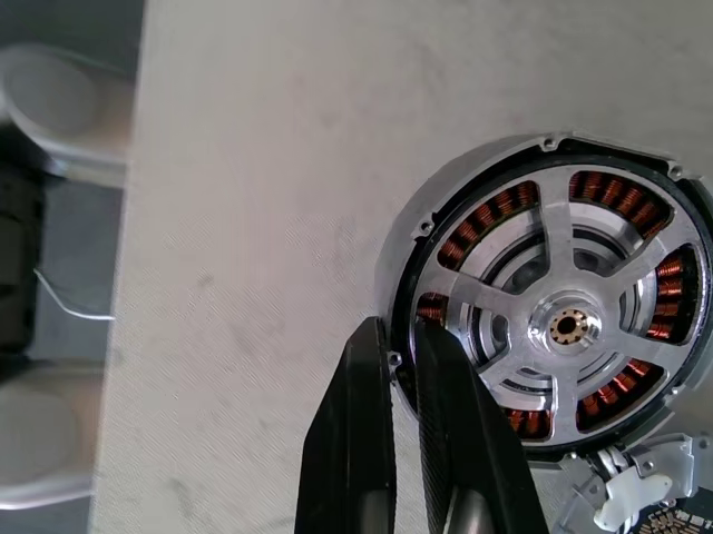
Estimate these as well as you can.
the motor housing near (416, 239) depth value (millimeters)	95
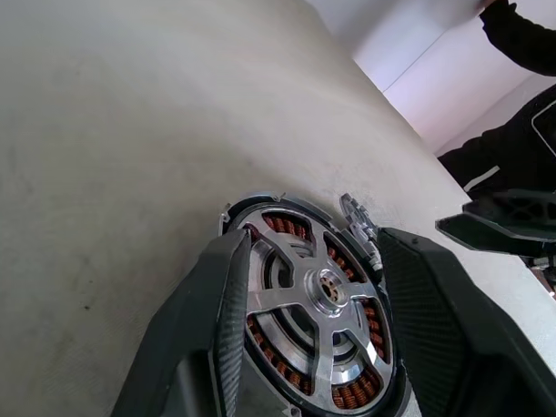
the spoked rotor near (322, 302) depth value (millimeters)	142
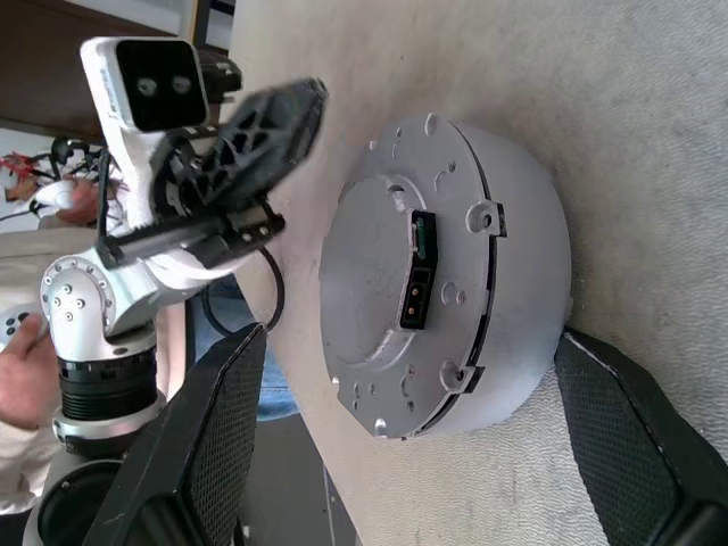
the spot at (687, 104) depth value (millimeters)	94
